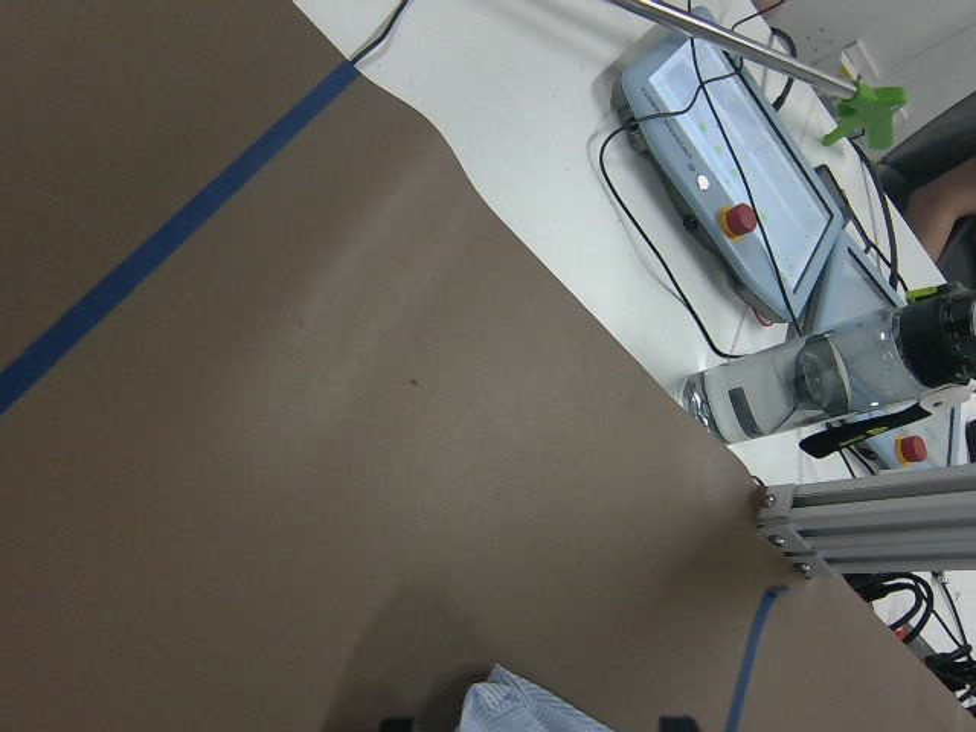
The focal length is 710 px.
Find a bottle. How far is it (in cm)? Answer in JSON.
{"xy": [892, 354], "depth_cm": 48.4}
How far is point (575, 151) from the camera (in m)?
0.619
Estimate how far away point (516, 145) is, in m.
0.576
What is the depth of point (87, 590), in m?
0.238
